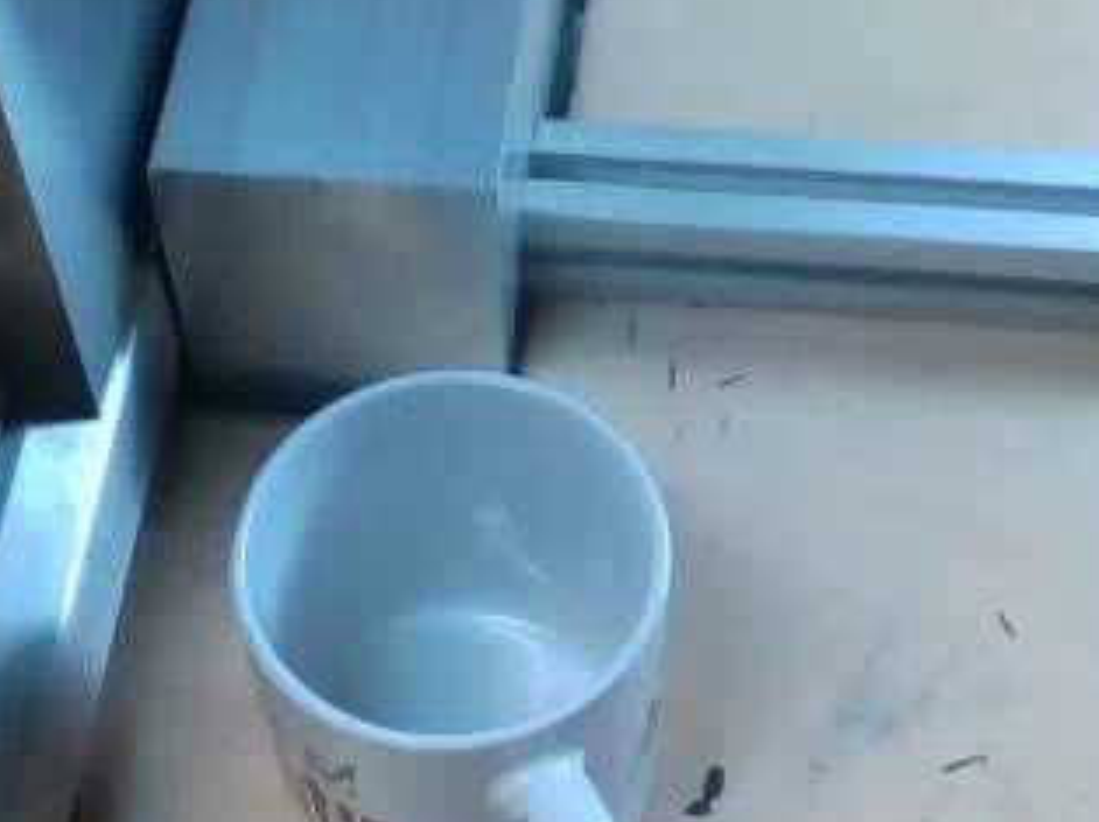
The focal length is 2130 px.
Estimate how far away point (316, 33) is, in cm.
46.7
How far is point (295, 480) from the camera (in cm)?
40.9
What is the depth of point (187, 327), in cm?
49.8
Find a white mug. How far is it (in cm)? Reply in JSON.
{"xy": [446, 627], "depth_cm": 46.8}
